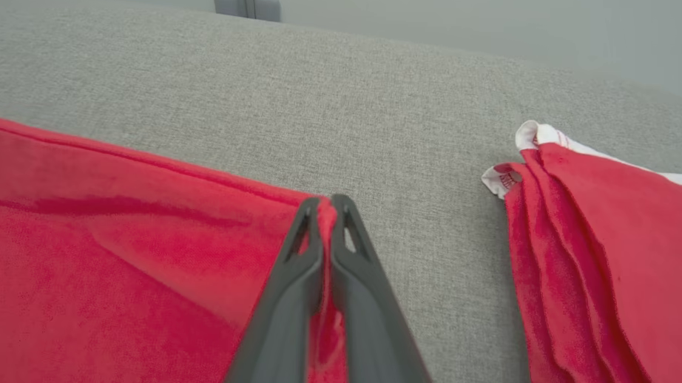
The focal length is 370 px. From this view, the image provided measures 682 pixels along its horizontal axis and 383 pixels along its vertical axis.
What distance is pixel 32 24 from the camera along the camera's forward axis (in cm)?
25.7

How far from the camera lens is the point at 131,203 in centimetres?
15.8

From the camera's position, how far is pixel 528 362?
16.7cm

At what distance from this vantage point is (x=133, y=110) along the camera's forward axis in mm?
214

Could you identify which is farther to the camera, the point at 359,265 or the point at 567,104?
the point at 567,104

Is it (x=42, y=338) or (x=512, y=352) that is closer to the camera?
(x=42, y=338)

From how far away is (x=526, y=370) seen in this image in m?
0.165

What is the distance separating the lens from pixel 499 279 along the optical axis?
0.186m

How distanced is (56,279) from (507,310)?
0.205m

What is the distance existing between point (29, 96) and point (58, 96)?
1.8 centimetres

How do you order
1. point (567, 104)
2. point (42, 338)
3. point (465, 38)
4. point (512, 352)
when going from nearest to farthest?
1. point (42, 338)
2. point (512, 352)
3. point (567, 104)
4. point (465, 38)

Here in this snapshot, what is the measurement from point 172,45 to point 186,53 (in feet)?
0.052

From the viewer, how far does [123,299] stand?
5.93 inches

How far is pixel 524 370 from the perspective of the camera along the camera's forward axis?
6.51 inches

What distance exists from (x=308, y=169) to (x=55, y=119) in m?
0.157

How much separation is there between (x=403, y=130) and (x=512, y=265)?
10.3cm

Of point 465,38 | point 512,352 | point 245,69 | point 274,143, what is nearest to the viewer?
point 512,352

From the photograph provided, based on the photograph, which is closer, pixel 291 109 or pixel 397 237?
pixel 397 237

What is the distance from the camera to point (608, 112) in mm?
284

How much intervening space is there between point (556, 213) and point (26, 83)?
0.315 m

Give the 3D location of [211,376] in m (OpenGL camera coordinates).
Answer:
(-0.051, -0.072, -0.140)

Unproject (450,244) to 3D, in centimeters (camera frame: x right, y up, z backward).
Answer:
(5.6, -2.7, -19.3)

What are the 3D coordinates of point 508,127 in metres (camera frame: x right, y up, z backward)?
(0.111, 0.043, -0.251)
